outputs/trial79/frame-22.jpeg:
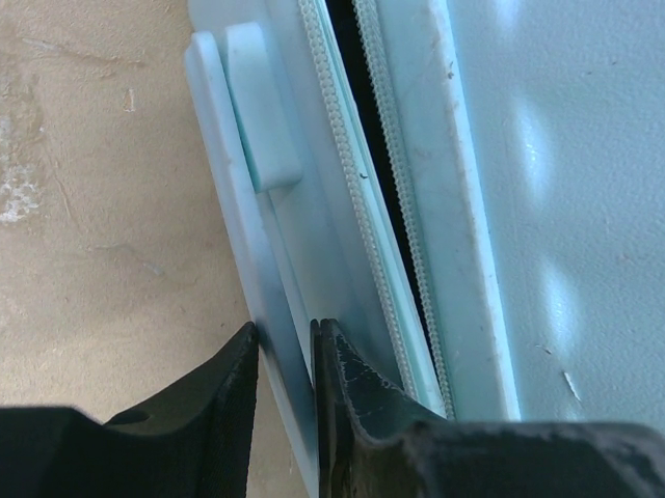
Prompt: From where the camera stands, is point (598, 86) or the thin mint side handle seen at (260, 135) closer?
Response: Point (598, 86) is closest.

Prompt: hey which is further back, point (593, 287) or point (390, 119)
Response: Point (390, 119), I'd say.

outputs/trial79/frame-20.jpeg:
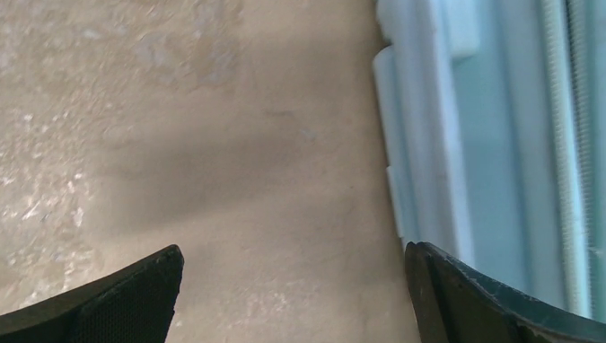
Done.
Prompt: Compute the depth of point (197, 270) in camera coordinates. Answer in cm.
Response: 20.2 cm or so.

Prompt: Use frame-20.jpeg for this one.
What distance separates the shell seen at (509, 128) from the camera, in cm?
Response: 13.2 cm or so.

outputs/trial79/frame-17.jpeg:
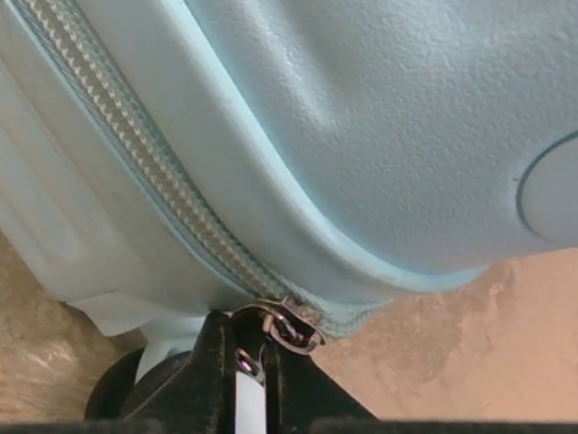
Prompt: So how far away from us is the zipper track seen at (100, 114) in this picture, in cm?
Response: It's about 10.1 cm away.

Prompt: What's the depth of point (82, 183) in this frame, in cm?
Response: Its depth is about 12.6 cm.

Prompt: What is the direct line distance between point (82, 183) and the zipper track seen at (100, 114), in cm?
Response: Best guess: 2.9 cm.

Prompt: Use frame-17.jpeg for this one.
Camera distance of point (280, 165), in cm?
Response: Maybe 9.0 cm.

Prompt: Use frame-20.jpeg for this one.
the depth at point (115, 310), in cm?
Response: It's roughly 9.5 cm from the lens.

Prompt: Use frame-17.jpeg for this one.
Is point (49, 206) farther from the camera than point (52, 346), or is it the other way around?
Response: Point (52, 346) lies farther out.

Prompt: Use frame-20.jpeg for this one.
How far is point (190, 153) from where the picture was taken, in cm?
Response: The camera is 19.7 cm from point (190, 153).

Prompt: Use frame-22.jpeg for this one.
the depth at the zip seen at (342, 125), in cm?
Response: The camera is 9.6 cm from the zip seen at (342, 125).

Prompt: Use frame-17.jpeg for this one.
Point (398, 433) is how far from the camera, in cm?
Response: 3.4 cm from the camera.

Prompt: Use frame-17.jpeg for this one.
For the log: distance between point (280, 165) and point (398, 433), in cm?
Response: The distance is about 6.0 cm.

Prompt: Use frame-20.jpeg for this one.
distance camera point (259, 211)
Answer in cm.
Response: That's 21.0 cm.

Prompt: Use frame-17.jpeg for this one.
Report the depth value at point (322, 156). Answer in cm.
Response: Maybe 8.7 cm.

